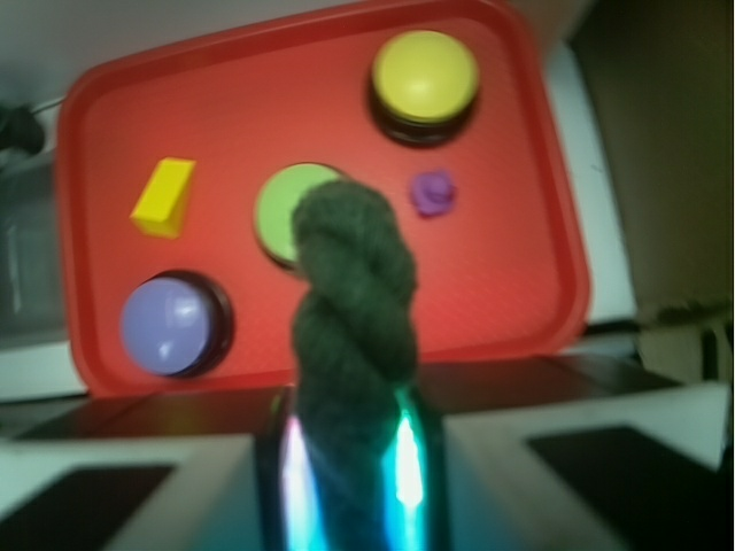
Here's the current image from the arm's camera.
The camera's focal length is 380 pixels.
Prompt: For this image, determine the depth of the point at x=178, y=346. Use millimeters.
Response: 266 millimeters

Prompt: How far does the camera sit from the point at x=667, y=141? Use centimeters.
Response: 22.6 centimeters

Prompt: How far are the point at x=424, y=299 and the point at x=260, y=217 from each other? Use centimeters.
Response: 13.5 centimeters

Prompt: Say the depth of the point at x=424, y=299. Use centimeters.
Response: 28.8 centimeters

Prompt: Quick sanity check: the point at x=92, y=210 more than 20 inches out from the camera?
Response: nope

